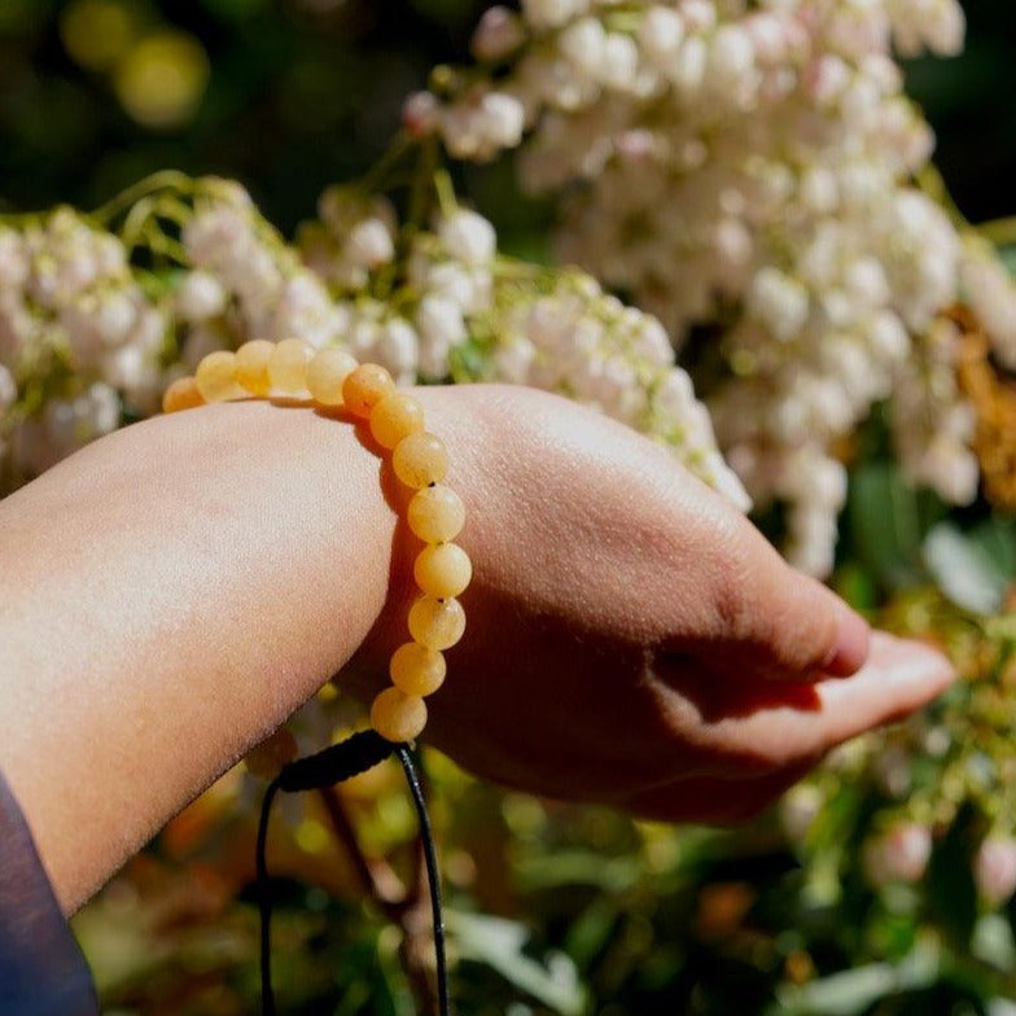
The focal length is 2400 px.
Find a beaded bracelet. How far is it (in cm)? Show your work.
Position in the image: (411, 471)
Edges: (287, 338), (442, 681)
Size in the image = sqrt((442 - 287)^2 + (681 - 338)^2) = 376 px
Real size: about 5.8 cm
Distance from the camera = focal length * real size / size in the image = 2400 * 5.8 / 376 = 37.0 cm
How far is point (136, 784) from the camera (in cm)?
32.9
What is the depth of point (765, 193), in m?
0.486
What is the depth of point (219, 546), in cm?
34.3
